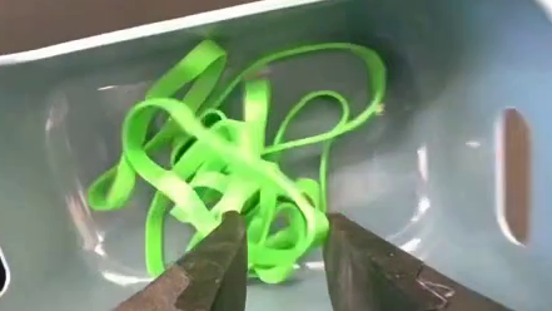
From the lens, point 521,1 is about 7cm away.
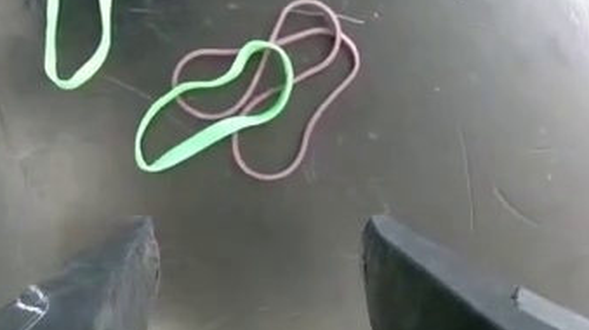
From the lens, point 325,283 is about 23cm away.
